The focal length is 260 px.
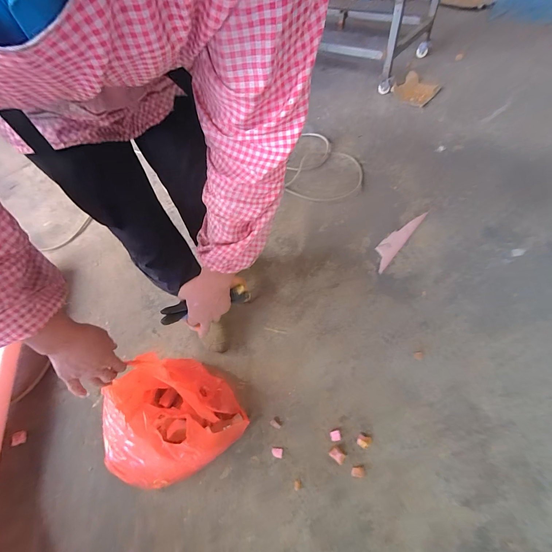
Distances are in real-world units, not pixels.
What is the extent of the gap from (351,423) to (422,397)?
0.21 m

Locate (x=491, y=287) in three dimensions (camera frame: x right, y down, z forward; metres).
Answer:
(0.715, 0.037, 0.874)

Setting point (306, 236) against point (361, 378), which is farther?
point (306, 236)

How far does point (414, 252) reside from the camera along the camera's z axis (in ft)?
3.29

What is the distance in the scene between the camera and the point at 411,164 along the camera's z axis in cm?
125.9

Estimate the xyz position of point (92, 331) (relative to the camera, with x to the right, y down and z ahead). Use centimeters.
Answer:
(-30.4, 9.1, 43.5)

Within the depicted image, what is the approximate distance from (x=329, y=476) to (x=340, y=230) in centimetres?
83.1

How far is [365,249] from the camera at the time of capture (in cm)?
103.5

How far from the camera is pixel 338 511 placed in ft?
2.05

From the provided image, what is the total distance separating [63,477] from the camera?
704 millimetres

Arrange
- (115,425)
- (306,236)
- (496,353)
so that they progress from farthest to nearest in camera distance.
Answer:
(306,236) → (496,353) → (115,425)

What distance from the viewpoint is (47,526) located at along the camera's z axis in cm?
64.8

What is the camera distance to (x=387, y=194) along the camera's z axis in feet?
3.84

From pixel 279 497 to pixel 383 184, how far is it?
1210 millimetres

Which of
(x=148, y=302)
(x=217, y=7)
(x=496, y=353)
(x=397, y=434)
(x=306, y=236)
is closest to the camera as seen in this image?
(x=217, y=7)

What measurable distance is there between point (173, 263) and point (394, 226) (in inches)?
34.23

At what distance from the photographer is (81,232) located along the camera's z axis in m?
1.21

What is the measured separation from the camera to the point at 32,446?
76.5 cm

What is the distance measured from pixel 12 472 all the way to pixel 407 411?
1090 mm

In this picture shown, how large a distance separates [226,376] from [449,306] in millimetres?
741

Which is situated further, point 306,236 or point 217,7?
point 306,236

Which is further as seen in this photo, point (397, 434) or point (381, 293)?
point (381, 293)

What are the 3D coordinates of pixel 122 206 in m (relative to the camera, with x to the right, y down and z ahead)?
(-0.300, -0.135, 0.516)
